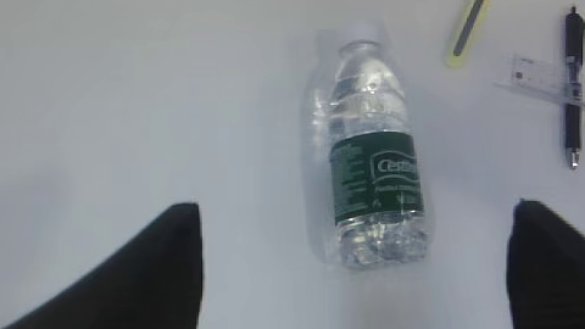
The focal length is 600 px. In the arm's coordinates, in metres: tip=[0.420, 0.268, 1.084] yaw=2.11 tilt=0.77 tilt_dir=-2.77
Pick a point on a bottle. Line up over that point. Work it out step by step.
Bottle: pixel (378, 198)
Spot straight below the gripper: (277, 312)
Error right in the image ≈ 0.058 m
Error up in the image ≈ 0.067 m
Image right, in the arm's axes = (cos(yaw), sin(yaw)) = (cos(2.11), sin(2.11)) = (-0.513, 0.858)
Image up, in the arm's axes = (-sin(yaw), cos(yaw)) = (-0.858, -0.513)
Move = error right * image right + error up * image up = 0.058 * (-0.513, 0.858) + 0.067 * (-0.858, -0.513) = (-0.087, 0.015) m
Goal = tip + move = (0.420, 0.268) + (-0.087, 0.015) = (0.333, 0.283) m
Distance to move = sqrt((-0.087)^2 + 0.015^2) = 0.088 m
Lined up before the move (within 0.02 m)? 0.088 >= 0.02, so no
